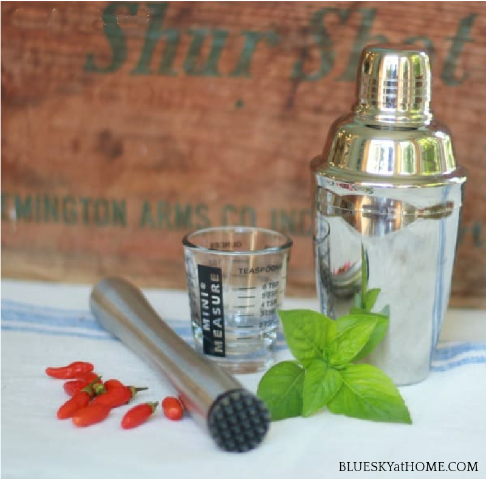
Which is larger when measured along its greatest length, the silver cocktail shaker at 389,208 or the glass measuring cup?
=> the silver cocktail shaker
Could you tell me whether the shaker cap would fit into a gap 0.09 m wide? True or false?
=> true
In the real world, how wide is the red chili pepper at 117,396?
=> 0.008 m
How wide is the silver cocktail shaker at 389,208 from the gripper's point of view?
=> 0.066 m
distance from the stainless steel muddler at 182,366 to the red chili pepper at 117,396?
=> 0.032 m
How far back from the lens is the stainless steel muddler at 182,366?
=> 0.535 m
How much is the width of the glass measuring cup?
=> 0.045 m
